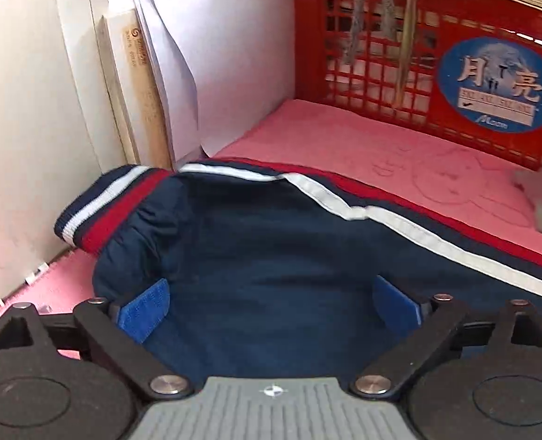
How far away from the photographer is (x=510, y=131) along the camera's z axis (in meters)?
0.230

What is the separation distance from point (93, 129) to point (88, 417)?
0.560ft

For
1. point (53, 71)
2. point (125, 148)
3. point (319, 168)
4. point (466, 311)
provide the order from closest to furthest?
point (466, 311) < point (53, 71) < point (125, 148) < point (319, 168)

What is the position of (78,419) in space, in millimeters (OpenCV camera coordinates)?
(-33, 35, 46)

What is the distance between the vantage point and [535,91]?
0.647 feet

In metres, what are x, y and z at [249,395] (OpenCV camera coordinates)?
(-0.004, 0.032, 0.058)

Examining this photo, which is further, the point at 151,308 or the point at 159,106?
the point at 159,106

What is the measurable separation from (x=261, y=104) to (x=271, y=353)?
0.204 m

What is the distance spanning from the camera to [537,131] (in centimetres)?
21.5

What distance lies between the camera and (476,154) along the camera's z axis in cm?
26.1

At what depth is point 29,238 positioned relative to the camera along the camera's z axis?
0.531 ft

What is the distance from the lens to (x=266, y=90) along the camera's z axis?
0.912 ft

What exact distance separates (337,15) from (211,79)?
4.89 inches

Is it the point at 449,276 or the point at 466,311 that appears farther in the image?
the point at 449,276

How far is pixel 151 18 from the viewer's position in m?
0.171

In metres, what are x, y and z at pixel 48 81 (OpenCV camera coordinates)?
(-0.113, -0.068, 0.141)

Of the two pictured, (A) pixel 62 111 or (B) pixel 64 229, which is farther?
(B) pixel 64 229

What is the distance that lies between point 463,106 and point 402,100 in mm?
53

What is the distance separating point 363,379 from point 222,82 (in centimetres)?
21.6

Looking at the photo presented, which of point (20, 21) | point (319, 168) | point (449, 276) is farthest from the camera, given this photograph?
point (319, 168)

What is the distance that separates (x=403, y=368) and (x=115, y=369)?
62mm

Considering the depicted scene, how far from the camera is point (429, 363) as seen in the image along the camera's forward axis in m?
0.068

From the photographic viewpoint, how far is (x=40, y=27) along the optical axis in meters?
0.123
